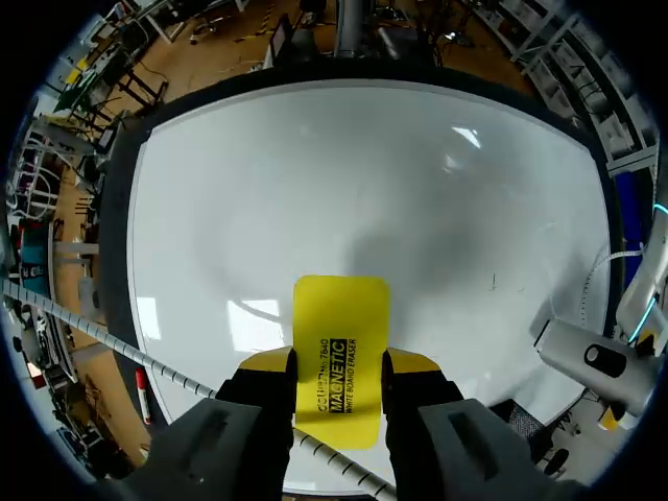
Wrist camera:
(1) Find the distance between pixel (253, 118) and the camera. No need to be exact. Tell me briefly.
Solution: Roughly 20 cm.
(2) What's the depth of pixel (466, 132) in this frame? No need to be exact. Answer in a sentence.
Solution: I'd say 19 cm.
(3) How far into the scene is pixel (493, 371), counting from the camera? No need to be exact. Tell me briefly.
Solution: Depth: 19 cm.
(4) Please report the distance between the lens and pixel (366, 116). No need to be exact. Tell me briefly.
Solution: 20 cm.
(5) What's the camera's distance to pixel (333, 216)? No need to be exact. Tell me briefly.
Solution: About 19 cm.
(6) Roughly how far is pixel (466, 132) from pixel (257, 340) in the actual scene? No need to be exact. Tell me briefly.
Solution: Roughly 32 cm in a straight line.
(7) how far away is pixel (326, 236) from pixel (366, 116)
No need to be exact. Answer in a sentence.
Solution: That's roughly 13 cm.
